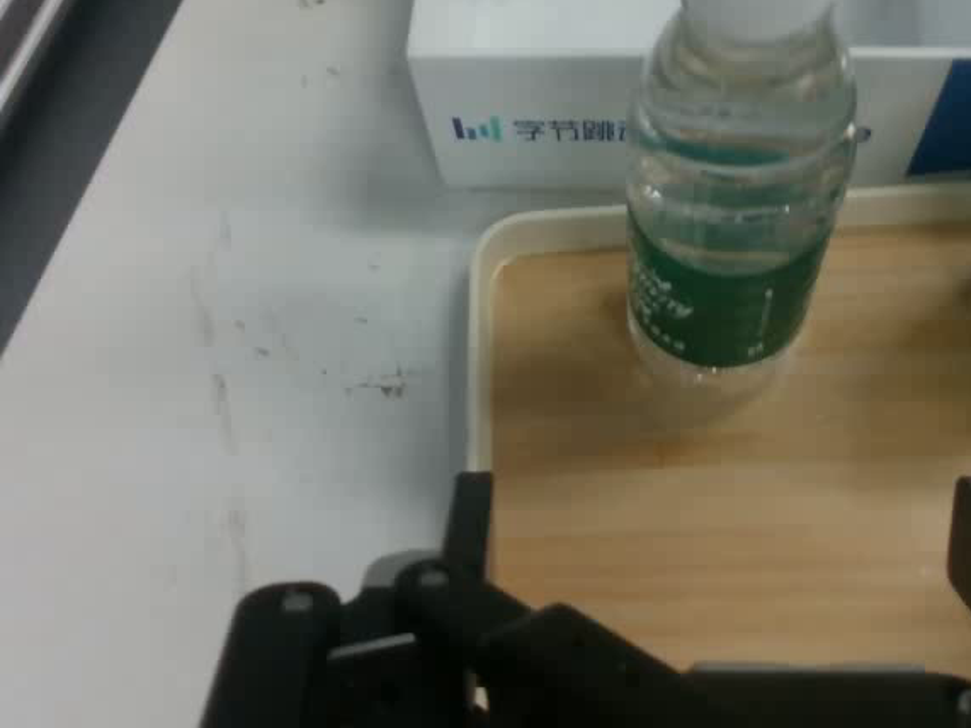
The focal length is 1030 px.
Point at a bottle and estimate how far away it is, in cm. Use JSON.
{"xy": [742, 116], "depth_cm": 24.0}
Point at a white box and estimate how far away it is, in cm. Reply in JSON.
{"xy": [538, 22], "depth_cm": 45.1}
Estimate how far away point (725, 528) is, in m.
0.344
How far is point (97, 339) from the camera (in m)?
0.402
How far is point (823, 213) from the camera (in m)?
0.269
